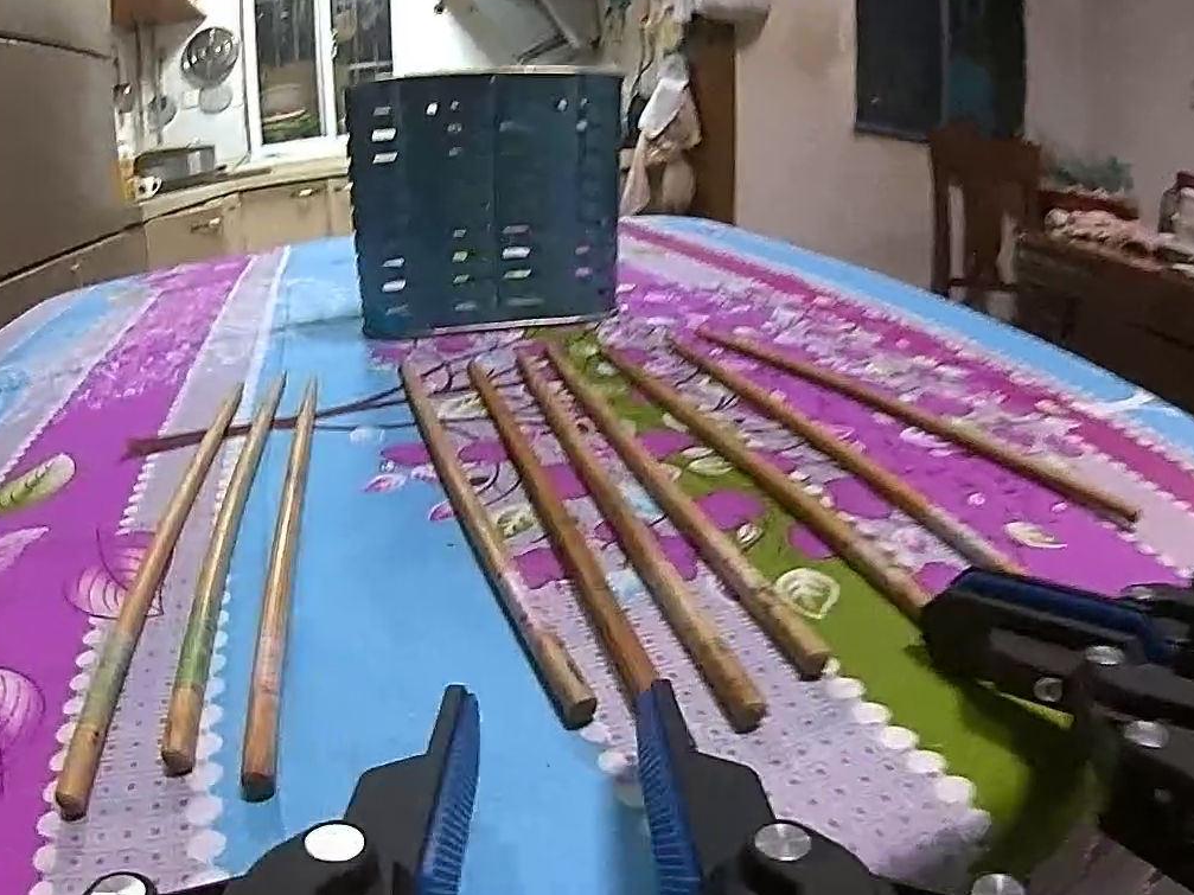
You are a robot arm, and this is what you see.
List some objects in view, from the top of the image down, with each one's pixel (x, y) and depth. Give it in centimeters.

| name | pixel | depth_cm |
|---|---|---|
| wooden chair | [997, 179] | 163.4 |
| dark green plastic basket | [486, 198] | 34.8 |
| wooden chopstick | [1045, 472] | 22.3 |
| wooden chopstick | [898, 492] | 21.4 |
| wooden chopstick | [900, 587] | 17.3 |
| wooden chopstick | [808, 653] | 15.0 |
| wooden chopstick | [636, 672] | 14.7 |
| wooden chopstick | [739, 697] | 13.9 |
| wooden chopstick | [575, 703] | 13.9 |
| wooden chopstick | [179, 741] | 12.8 |
| wooden chopstick | [260, 745] | 13.0 |
| wooden chopstick | [76, 779] | 11.6 |

